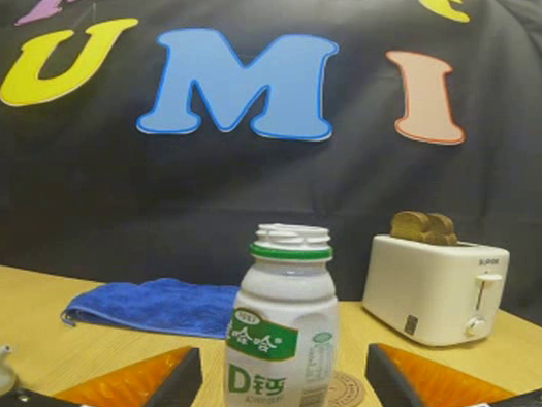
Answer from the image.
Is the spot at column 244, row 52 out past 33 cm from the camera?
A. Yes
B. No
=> A
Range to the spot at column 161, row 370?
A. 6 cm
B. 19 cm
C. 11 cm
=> C
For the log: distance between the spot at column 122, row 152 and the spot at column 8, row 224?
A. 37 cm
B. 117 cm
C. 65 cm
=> A
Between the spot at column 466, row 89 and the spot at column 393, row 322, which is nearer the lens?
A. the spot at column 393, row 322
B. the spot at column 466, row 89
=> A
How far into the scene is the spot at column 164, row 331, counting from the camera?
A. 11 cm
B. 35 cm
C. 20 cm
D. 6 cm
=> B
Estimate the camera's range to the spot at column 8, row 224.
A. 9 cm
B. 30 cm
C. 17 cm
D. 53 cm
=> D
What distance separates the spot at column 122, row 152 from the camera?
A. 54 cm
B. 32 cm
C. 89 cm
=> A
